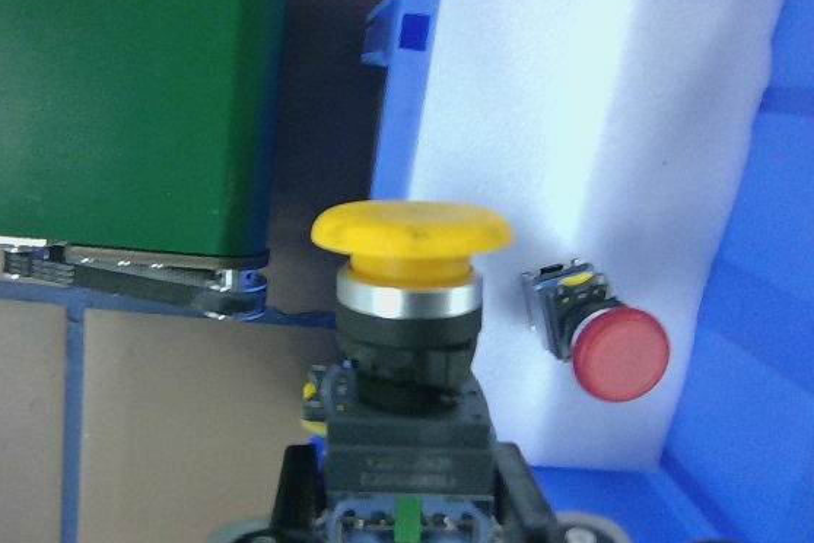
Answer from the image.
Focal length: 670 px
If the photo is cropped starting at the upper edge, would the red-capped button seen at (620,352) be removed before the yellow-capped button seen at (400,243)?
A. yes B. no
B
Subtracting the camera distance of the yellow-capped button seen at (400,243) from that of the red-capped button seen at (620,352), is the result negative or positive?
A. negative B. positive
B
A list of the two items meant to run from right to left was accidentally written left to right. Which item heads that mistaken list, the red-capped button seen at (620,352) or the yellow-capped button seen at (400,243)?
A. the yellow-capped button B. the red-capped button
A
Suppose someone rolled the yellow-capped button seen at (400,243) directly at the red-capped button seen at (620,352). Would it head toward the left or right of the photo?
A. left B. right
B
